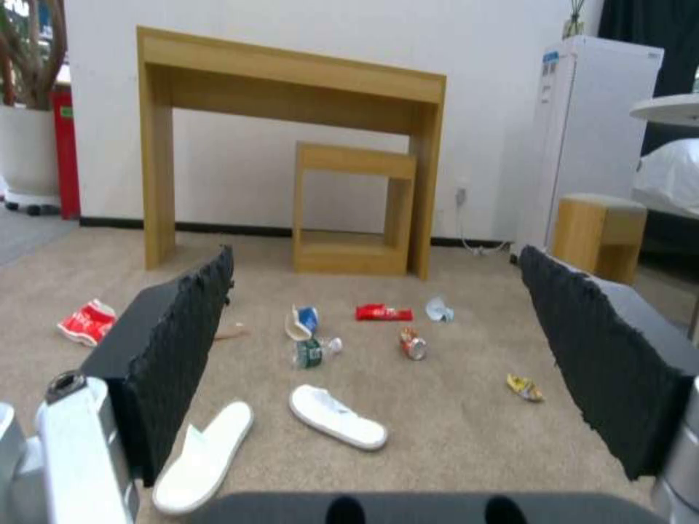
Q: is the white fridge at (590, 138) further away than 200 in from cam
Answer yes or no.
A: No.
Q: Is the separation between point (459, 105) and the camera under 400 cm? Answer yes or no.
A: Yes.
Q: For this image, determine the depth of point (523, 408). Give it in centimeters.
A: 100.7 cm.
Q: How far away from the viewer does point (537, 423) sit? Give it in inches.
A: 37.7 in.
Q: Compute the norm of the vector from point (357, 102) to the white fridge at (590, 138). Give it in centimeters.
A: 131.0 cm.
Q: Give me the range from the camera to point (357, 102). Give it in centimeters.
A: 186.8 cm.
